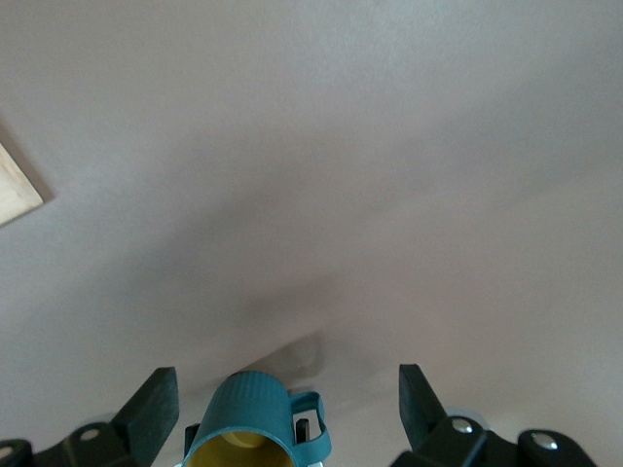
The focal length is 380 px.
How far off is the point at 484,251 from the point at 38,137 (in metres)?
0.344

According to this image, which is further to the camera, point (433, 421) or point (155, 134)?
point (155, 134)

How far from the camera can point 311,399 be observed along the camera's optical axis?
32.8 centimetres

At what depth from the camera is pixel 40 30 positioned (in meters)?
0.240

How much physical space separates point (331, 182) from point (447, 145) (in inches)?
3.46

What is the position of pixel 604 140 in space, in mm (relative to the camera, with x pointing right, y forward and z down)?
(214, 274, -69)

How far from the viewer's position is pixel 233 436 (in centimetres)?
32.3

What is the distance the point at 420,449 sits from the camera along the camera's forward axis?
3.66 inches

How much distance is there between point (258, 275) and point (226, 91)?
140 mm

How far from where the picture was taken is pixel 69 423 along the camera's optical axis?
0.351m

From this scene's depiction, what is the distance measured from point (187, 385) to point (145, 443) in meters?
0.238

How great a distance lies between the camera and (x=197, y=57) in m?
0.248

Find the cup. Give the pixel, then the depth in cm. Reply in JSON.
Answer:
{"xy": [244, 410], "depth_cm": 26.9}

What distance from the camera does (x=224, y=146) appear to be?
26.8cm

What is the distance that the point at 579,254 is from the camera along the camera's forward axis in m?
0.306

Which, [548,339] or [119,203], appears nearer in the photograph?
[119,203]

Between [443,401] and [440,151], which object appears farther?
[443,401]

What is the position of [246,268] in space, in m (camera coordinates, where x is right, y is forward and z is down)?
(-0.054, 0.302, 0.026)
